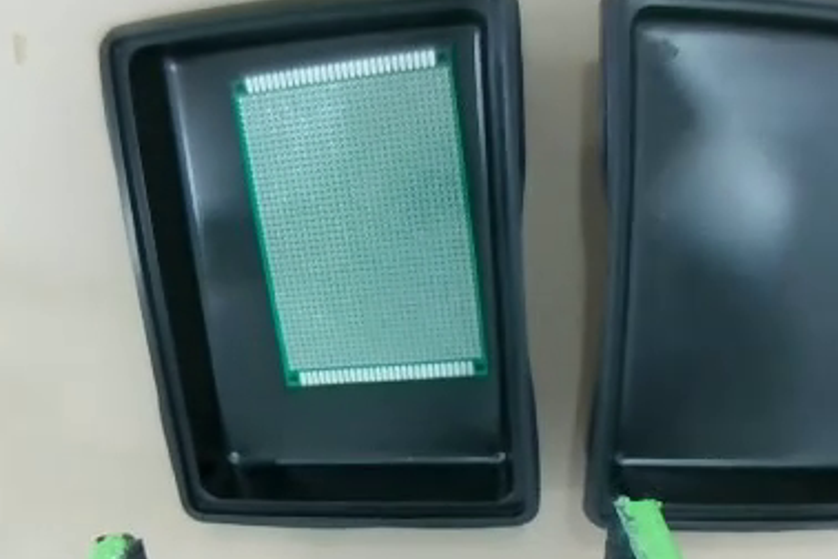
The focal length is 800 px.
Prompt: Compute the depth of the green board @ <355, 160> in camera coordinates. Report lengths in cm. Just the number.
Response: 27.9

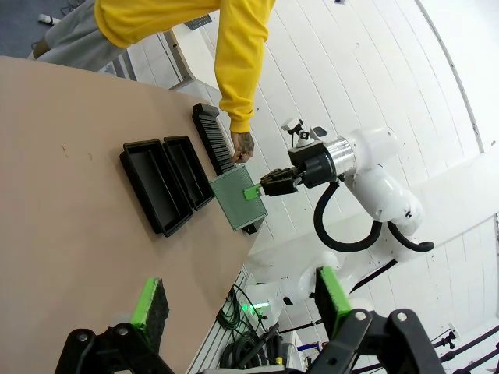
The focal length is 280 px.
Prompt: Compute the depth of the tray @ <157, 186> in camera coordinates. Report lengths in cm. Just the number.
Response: 57.3

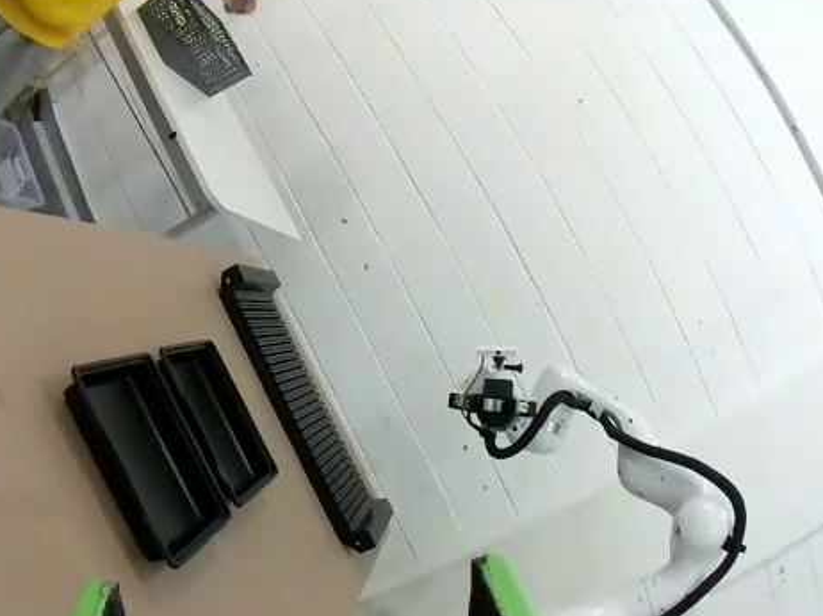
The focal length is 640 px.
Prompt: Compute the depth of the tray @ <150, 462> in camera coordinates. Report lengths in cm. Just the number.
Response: 59.6

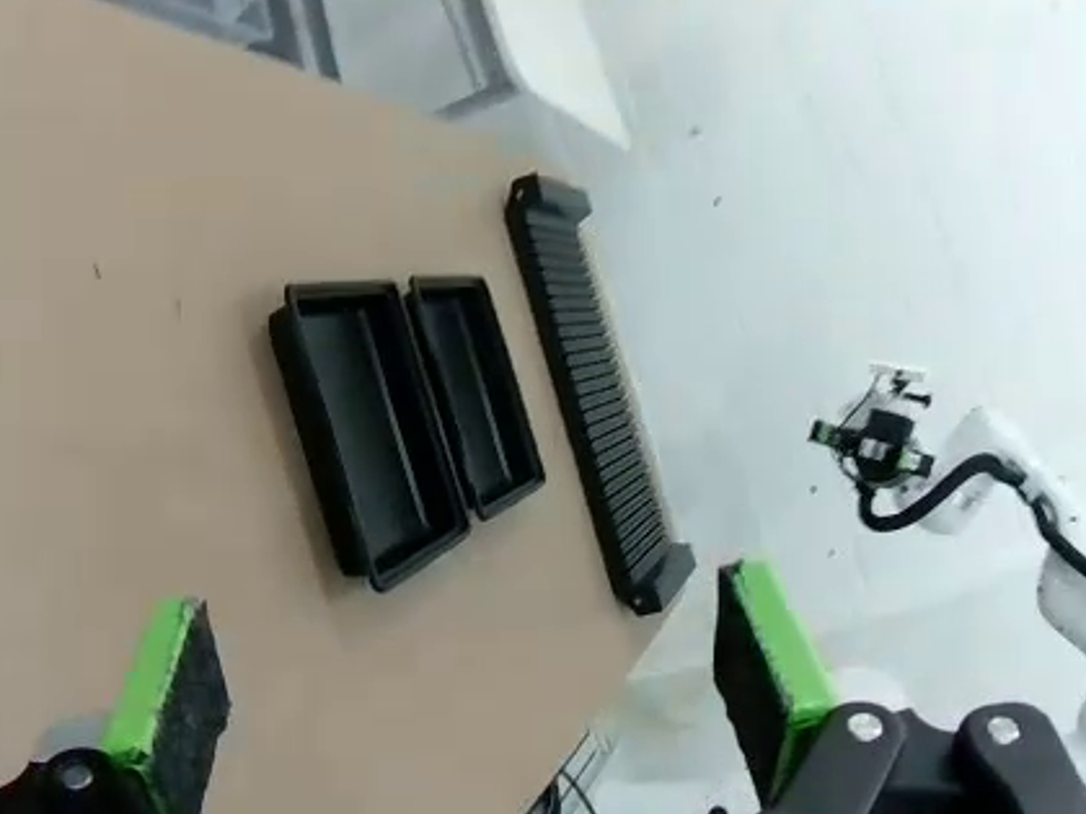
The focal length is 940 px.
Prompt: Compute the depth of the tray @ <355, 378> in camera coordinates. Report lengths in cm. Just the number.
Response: 62.4

